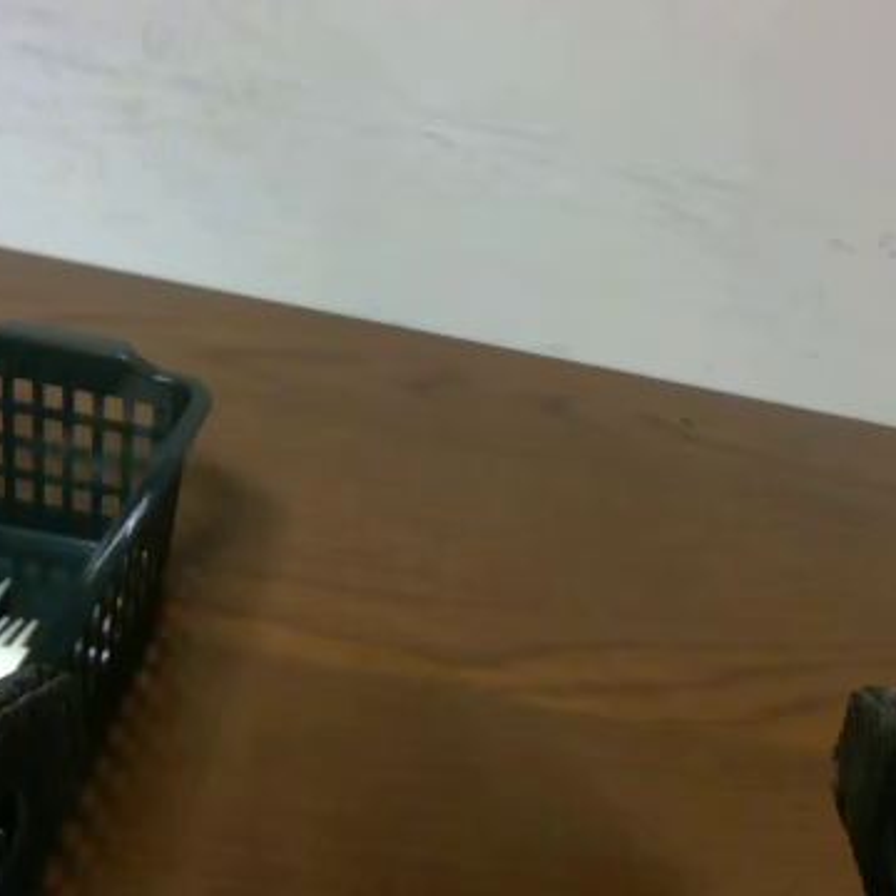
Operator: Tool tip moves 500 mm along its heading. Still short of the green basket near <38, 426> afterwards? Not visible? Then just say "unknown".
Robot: No.
